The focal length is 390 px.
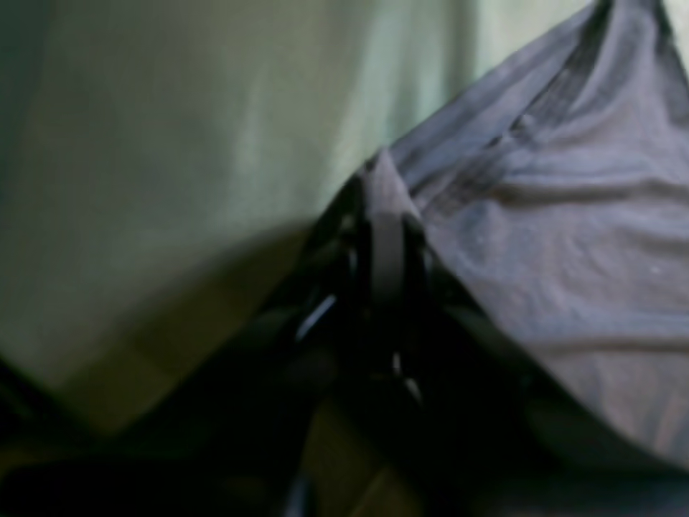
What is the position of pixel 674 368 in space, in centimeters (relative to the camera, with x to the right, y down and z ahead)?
(28.2, 9.4, 31.0)

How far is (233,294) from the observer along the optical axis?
0.617ft

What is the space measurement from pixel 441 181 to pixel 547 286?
10.9cm

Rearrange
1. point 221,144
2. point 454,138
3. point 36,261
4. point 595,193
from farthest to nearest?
point 595,193, point 454,138, point 221,144, point 36,261

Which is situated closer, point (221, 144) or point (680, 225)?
point (221, 144)

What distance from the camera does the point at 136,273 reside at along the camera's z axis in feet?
0.575

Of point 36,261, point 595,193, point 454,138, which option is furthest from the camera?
point 595,193

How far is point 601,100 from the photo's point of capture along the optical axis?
0.965ft

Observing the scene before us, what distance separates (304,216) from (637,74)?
0.319 m

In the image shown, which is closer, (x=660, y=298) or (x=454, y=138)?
(x=454, y=138)

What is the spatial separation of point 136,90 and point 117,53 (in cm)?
1.7

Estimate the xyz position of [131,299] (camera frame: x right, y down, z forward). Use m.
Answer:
(-0.091, 0.017, 0.174)

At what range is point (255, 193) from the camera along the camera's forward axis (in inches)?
7.74

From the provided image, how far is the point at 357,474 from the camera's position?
0.206 m

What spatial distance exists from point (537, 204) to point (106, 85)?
258mm

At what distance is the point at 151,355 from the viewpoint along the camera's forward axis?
17.4cm

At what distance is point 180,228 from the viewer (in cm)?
18.3

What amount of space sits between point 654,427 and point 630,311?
3.81 inches

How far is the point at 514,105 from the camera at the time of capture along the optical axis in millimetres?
264

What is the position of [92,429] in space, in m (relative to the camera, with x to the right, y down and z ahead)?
(-0.102, 0.069, 0.164)

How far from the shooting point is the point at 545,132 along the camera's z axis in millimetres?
269

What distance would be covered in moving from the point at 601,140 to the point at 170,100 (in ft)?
1.000

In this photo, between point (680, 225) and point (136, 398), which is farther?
point (680, 225)
